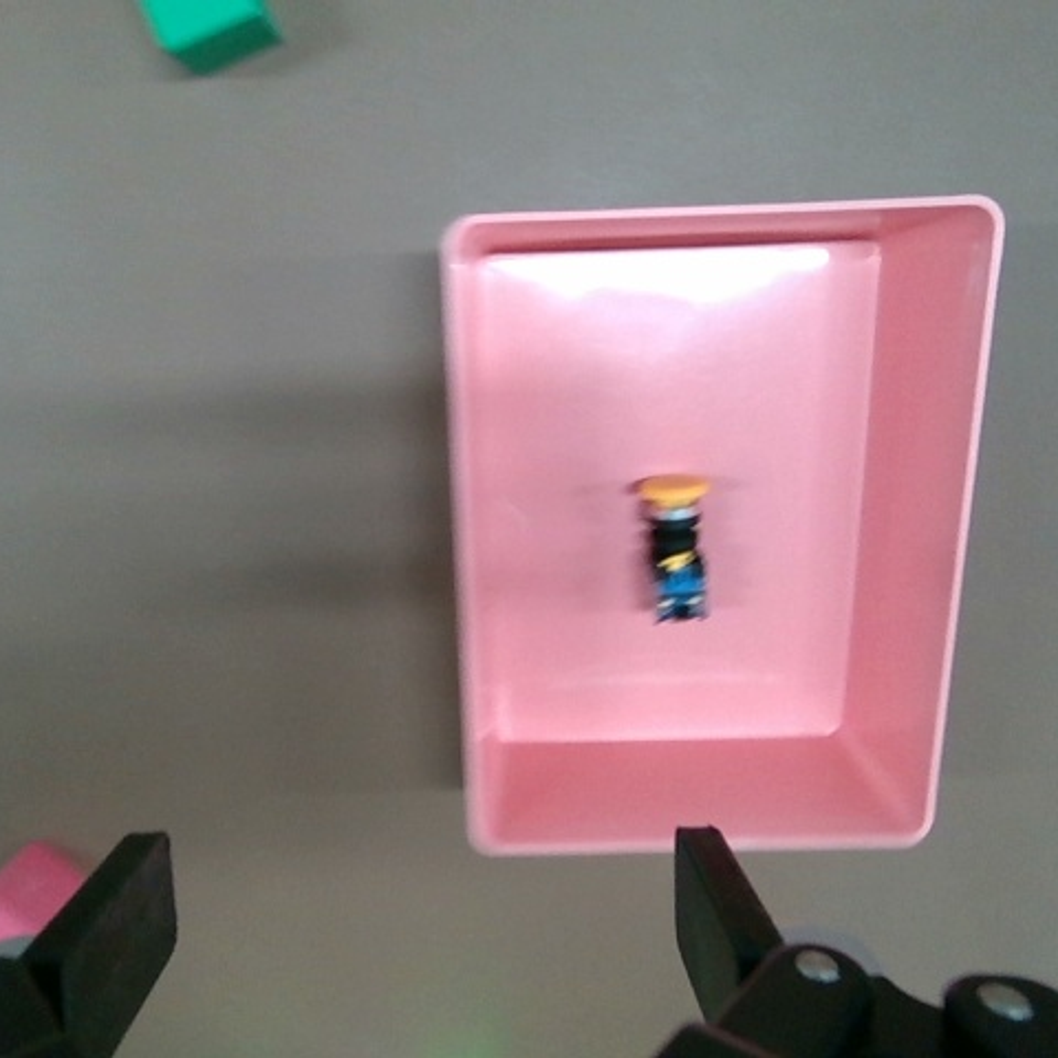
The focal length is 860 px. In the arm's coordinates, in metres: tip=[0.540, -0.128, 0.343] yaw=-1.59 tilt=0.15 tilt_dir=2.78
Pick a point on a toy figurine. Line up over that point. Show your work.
Toy figurine: at (673, 545)
Going straight down, the gripper lands at: (487, 481)
Error right in the picture ≈ 0.105 m
Error up in the picture ≈ -0.031 m
Picture right, in the arm's axes = (cos(yaw), sin(yaw)) = (cos(-1.59), sin(-1.59)) = (-0.019, -1.000)
Picture up, in the arm's axes = (-sin(yaw), cos(yaw)) = (1.000, -0.019)
Move = error right * picture right + error up * picture up = 0.105 * (-0.019, -1.000) + (-0.031) * (1.000, -0.019) = (-0.033, -0.104) m
Goal = tip + move = (0.540, -0.128) + (-0.033, -0.104) = (0.507, -0.232) m
Length of the move = sqrt((-0.033)^2 + (-0.104)^2) = 0.109 m
Lined up to begin with (within 0.02 m)? 0.109 >= 0.02, so no
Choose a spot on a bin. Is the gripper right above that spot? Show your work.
Bin: at (466, 549)
Going straight down, the gripper lands at: (487, 481)
Error right in the picture ≈ -0.008 m
Error up in the picture ≈ -0.017 m
Picture right, in the arm's axes = (cos(yaw), sin(yaw)) = (cos(-1.59), sin(-1.59)) = (-0.019, -1.000)
Picture up, in the arm's axes = (-sin(yaw), cos(yaw)) = (1.000, -0.019)
Move = error right * picture right + error up * picture up = -0.008 * (-0.019, -1.000) + (-0.017) * (1.000, -0.019) = (-0.017, 0.008) m
Goal = tip + move = (0.540, -0.128) + (-0.017, 0.008) = (0.523, -0.120) m
Length of the move = sqrt((-0.017)^2 + 0.008^2) = 0.019 m
Lined up (within 0.02 m)? 0.019 < 0.02, so yes
